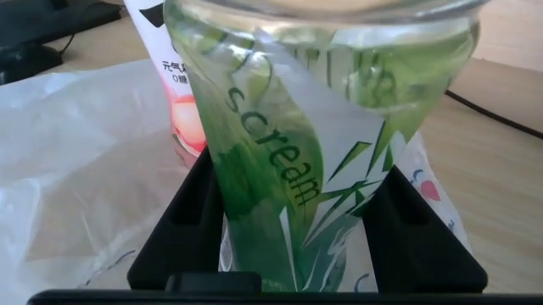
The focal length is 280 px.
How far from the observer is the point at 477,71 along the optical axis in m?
0.311

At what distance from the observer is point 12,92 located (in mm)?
228

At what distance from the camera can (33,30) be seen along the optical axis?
0.419m

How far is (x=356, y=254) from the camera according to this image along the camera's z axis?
151 millimetres

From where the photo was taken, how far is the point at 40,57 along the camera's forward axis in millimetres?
349

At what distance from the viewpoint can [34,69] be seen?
0.341 metres
